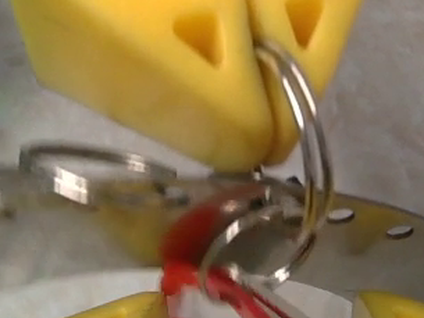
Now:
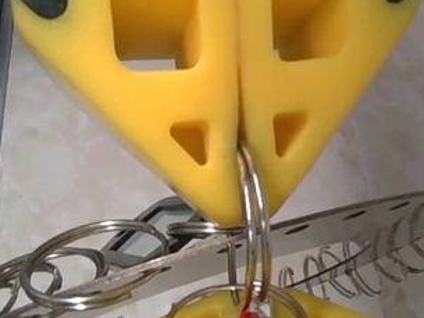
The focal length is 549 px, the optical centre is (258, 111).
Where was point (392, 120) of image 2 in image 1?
[368, 164]
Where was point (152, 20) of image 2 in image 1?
moved
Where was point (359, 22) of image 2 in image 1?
moved
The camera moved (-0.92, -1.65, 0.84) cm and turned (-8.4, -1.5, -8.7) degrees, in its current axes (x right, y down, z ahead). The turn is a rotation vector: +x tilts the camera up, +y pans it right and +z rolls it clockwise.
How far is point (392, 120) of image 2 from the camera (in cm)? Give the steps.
Same point in image 1: (368, 164)
Lens distortion: small
With the camera's turn undone = (368, 164) rotated by (8.4, 1.5, 8.7) degrees = (379, 101)
Disparity in y = 101 - 120 = -19 px
Pixels from centre = 101 - 111 = -10 px
Depth = (focal length * move down - pixels from centre * move ahead) / disparity = (549 * (-1.65) - (-10) * 0.84) / (-19) = (-905.85 - (-8.4)) / (-19) = -897.45 / (-19) = 47.2 cm
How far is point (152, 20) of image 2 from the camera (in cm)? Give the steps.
Same point in image 1: it moved, so can't triangulate
Depth ≈ 7.2 cm
